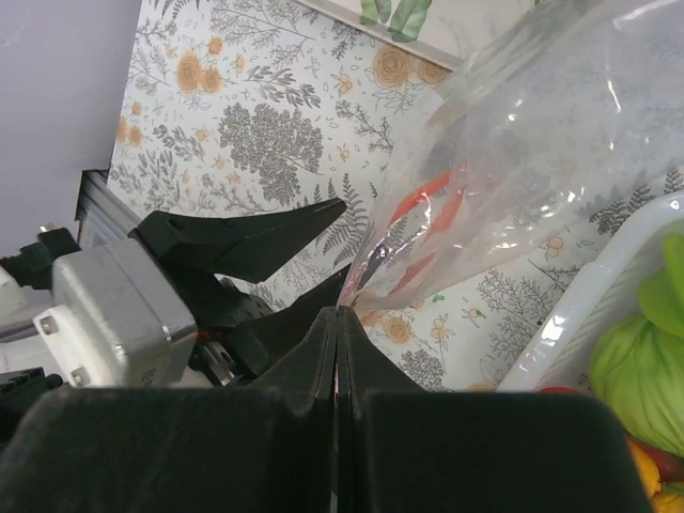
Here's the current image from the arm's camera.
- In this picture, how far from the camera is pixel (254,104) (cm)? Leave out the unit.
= 47.5
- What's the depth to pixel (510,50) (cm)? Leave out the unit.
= 31.3
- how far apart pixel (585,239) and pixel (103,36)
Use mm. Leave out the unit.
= 642
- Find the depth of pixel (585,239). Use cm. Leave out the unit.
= 32.7
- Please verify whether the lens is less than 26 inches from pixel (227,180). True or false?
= true
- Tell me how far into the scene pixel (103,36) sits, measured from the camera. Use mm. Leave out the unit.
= 569
